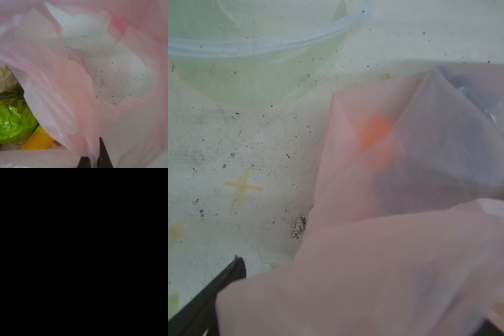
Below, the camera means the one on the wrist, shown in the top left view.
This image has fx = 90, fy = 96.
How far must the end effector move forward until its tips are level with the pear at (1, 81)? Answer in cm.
7.0
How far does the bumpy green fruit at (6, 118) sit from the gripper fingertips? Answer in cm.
11.3
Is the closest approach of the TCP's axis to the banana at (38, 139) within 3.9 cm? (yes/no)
No.
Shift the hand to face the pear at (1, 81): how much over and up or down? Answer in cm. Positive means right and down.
[-13.6, -3.4]
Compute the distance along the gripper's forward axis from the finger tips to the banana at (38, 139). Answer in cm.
2.7
